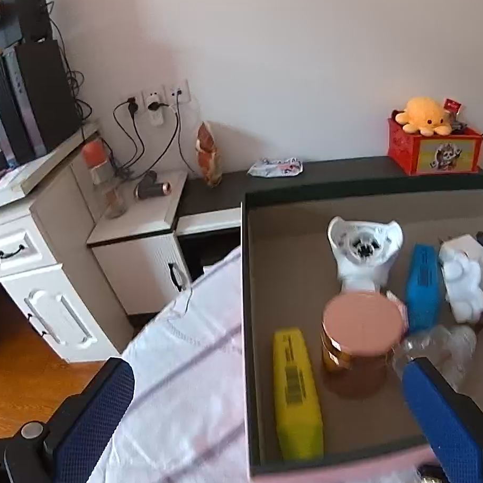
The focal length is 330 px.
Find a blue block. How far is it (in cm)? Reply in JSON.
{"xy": [422, 285], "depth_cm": 23.3}
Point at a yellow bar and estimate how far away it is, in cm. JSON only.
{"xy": [297, 388], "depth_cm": 18.6}
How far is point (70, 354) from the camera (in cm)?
105.6
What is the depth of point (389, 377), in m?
0.195
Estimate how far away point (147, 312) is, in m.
1.165
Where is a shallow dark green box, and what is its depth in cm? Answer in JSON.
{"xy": [367, 196], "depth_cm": 30.0}
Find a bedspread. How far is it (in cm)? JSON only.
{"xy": [178, 446], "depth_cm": 17.6}
